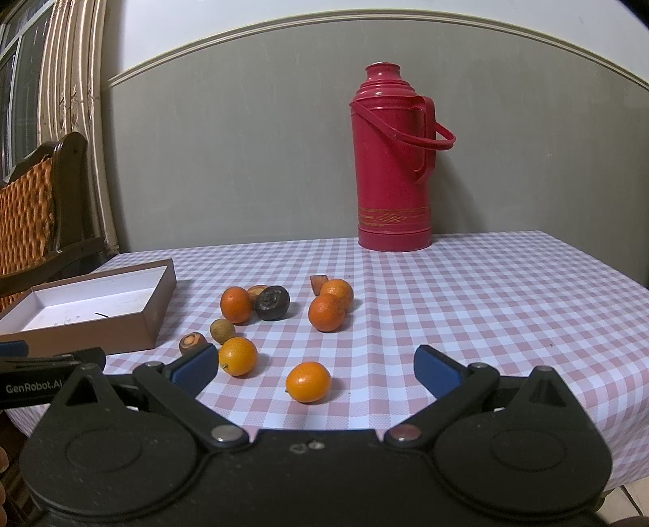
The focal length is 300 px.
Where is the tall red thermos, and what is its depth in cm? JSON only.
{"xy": [394, 162], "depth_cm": 47.7}
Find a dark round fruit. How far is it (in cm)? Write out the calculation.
Location: (273, 303)
Opposite edges: (263, 320), (280, 286)
Apparent size = sqrt((280 - 263)^2 + (320 - 286)^2) = 38 px
True size: about 4.3 cm
Distance from the camera = focal length * true size / apparent size = 300 * 4.3 / 38 = 33.9 cm
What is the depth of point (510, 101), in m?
0.512
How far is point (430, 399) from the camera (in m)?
0.194
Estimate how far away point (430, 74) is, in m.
0.528
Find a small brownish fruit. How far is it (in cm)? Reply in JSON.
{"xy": [222, 330], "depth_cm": 28.2}
